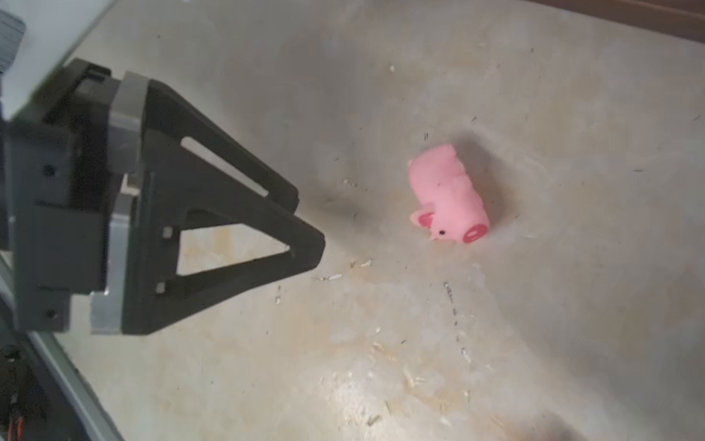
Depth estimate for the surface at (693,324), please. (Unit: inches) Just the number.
5.4
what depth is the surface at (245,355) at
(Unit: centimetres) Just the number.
25.2
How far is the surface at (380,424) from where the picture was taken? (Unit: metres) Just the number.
0.196
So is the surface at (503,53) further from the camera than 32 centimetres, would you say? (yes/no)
No
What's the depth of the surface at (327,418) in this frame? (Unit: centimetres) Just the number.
21.3
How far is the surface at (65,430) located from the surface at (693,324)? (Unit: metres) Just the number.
0.411
